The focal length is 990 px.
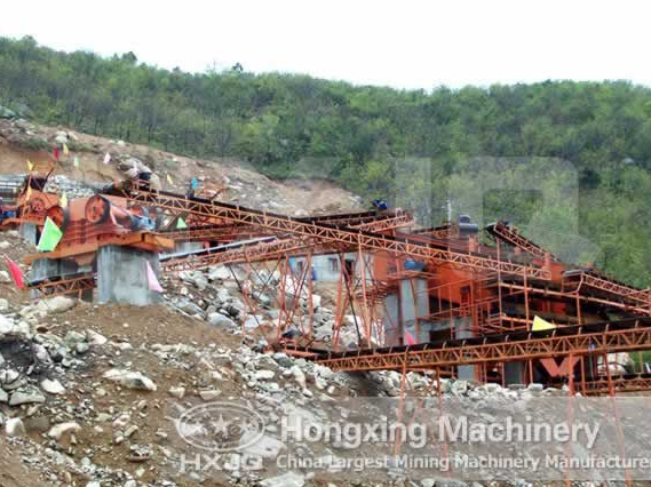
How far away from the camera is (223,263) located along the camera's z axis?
34599mm

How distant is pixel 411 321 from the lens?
1497 inches

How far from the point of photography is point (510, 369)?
34702 mm

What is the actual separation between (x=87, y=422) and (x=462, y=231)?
23.0 meters

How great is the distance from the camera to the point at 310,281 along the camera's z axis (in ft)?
104

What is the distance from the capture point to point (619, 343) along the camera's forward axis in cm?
2191

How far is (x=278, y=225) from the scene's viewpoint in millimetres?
30128

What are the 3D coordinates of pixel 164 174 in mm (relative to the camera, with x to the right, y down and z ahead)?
(-9908, -4251, 60585)

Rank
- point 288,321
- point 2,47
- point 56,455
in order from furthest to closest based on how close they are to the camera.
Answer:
point 2,47
point 288,321
point 56,455

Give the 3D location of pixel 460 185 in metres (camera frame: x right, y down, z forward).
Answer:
(9.30, -3.98, 67.93)

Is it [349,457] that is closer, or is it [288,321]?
[349,457]

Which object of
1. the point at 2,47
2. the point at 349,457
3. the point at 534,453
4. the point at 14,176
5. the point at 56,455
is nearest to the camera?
the point at 56,455

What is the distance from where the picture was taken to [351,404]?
24.6m

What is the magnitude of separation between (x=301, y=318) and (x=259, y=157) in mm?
41577

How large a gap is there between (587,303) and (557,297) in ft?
5.77

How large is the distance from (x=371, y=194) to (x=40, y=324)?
162 ft

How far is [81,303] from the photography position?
24243mm

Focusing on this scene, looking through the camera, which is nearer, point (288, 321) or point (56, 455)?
point (56, 455)

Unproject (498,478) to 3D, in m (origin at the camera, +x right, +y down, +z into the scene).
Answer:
(4.22, 5.74, 24.06)

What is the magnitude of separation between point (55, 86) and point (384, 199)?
25776mm

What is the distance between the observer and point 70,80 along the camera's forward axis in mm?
73547

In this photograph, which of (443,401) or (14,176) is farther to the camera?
(14,176)

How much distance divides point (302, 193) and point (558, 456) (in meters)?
43.6
